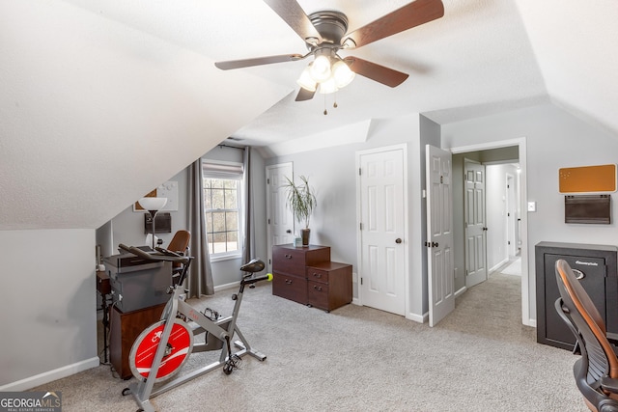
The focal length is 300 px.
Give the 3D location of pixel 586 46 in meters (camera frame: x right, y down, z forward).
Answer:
(1.22, -0.70, 1.32)

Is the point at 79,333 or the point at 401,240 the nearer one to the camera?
the point at 79,333

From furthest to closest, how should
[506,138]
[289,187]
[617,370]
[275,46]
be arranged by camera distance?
[289,187] → [506,138] → [275,46] → [617,370]

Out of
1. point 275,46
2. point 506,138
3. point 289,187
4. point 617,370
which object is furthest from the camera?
point 289,187

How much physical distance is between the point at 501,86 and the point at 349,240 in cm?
242

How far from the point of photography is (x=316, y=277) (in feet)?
12.5

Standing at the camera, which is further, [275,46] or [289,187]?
[289,187]

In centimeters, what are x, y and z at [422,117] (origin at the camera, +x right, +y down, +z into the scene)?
(126, -99, 335)

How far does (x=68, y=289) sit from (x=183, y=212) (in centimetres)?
195

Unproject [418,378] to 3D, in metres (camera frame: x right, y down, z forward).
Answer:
(0.83, 1.31, 2.28)

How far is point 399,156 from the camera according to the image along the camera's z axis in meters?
3.51

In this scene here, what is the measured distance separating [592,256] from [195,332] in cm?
333

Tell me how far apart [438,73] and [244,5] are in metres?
1.56

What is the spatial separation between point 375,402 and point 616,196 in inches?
110

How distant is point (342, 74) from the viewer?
1591 mm

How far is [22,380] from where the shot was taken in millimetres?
2248

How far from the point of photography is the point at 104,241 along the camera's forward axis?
11.0ft

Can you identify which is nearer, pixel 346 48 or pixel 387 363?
pixel 346 48

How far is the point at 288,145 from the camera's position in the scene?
474cm

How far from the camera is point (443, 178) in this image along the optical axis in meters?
3.52

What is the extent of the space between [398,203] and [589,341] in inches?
91.2

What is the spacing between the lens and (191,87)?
6.65 ft

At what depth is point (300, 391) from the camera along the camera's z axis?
2150 millimetres
